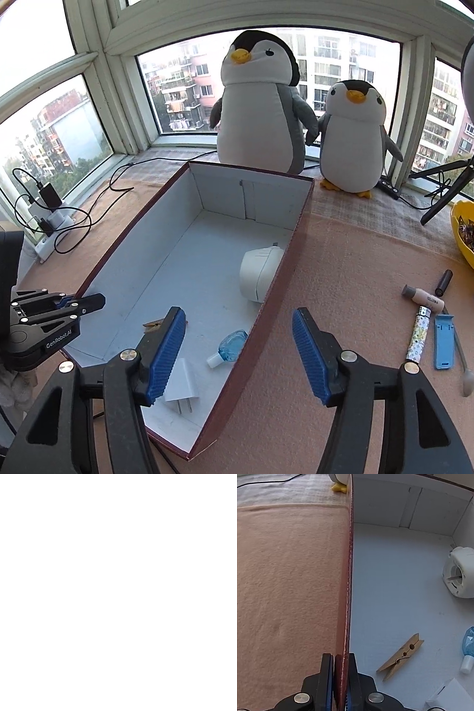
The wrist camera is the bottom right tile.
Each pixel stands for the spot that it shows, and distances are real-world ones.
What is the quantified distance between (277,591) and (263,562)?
54mm

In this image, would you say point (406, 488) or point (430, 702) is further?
point (406, 488)

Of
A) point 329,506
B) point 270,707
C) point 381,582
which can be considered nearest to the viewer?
point 270,707

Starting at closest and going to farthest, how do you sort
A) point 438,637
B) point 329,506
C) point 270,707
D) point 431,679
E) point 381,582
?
1. point 270,707
2. point 431,679
3. point 438,637
4. point 381,582
5. point 329,506

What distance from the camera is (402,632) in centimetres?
20.8

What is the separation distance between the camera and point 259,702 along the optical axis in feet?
0.50

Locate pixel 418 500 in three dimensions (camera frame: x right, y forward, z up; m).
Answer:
(0.094, 0.259, 0.135)

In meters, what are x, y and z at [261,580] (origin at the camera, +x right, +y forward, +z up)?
(-0.116, 0.227, 0.017)

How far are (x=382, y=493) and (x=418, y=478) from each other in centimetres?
5.6

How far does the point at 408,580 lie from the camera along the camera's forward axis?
24.8 centimetres

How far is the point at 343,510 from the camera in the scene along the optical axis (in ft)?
1.04

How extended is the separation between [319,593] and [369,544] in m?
0.10

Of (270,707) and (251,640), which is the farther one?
(251,640)

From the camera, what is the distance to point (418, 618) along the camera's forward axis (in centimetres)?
22.0

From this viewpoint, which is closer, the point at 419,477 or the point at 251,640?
the point at 251,640

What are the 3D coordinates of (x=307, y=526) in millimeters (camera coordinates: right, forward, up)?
(-71, 287, 103)

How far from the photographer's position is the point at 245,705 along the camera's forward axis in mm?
148

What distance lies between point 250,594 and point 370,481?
0.21 metres

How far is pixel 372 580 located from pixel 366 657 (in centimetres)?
9.4

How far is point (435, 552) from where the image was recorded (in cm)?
28.3

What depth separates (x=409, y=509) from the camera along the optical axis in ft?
0.90

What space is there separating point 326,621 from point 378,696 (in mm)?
137

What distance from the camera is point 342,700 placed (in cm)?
7.8
